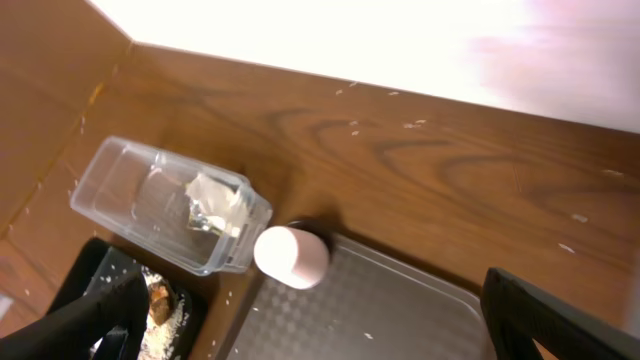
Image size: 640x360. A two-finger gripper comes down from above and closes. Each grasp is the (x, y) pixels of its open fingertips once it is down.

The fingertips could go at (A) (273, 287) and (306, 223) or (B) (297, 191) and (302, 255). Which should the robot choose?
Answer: A

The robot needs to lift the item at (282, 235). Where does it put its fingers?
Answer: [[278, 290], [302, 223]]

